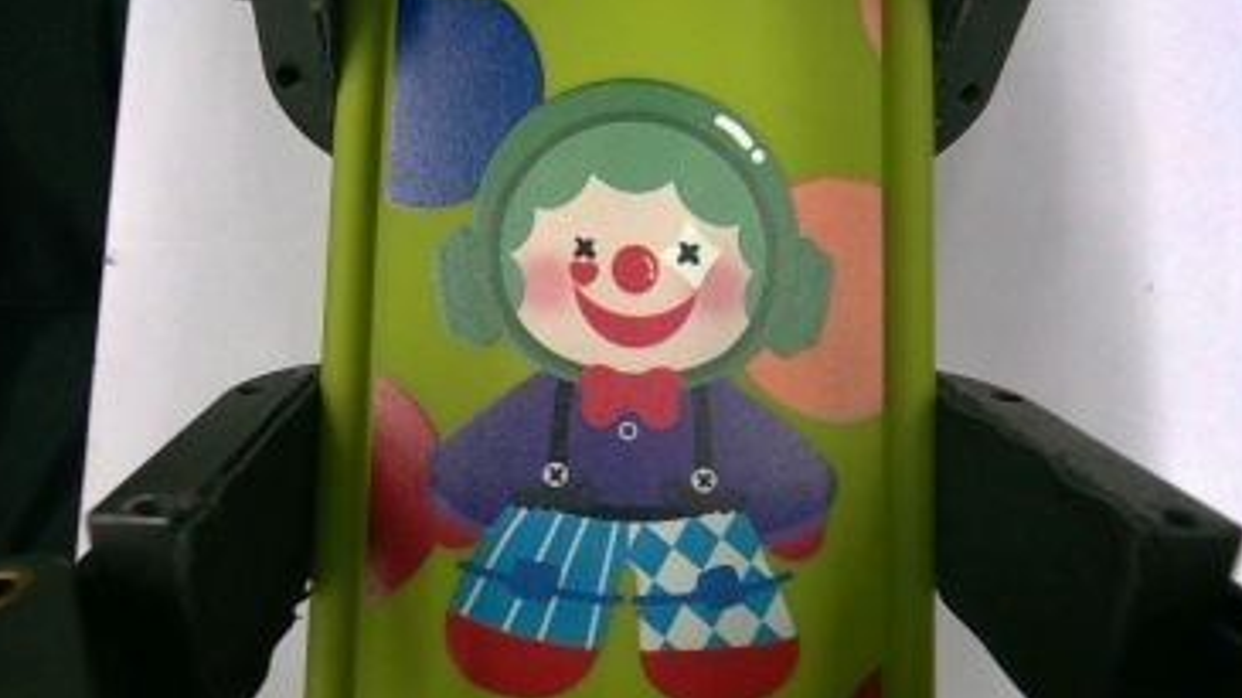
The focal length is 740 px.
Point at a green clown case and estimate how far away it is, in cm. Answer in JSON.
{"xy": [624, 546], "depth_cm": 7.9}
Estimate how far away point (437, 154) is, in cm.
8.3
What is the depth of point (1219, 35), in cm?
18.5
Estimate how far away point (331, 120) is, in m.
0.087
